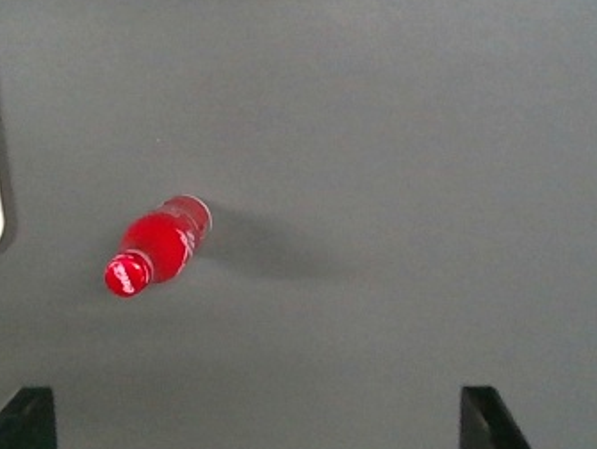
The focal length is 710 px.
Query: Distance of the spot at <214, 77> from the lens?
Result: 59.7 cm
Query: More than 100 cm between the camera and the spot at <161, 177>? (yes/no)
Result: no
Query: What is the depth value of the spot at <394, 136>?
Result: 60.0 cm
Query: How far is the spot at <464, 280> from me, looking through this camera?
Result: 62.4 cm
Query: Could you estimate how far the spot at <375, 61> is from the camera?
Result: 58.7 cm
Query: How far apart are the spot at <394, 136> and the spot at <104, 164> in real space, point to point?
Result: 25.4 cm
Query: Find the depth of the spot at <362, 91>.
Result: 59.3 cm
